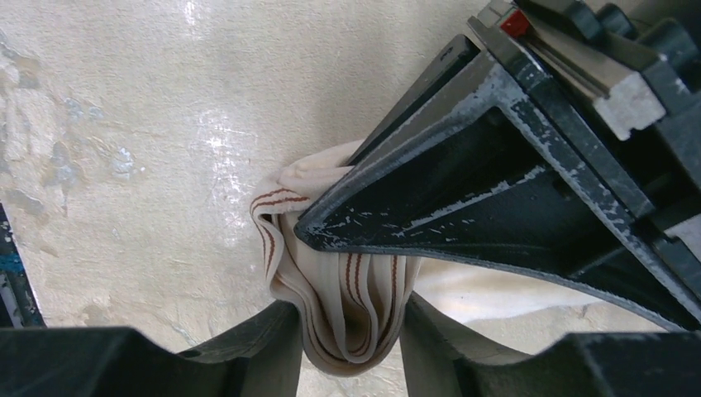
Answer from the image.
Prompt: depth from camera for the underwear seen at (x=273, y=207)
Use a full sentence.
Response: Looking through the camera, the underwear seen at (x=273, y=207) is about 12.0 cm away.

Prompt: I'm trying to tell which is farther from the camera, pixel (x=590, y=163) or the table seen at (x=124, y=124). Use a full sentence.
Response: From the camera's viewpoint, the farther of pixel (x=590, y=163) and the table seen at (x=124, y=124) is the table seen at (x=124, y=124).

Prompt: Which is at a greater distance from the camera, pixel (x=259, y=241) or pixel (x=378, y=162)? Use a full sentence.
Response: Between pixel (x=259, y=241) and pixel (x=378, y=162), the object deeper in the scene is pixel (x=259, y=241).

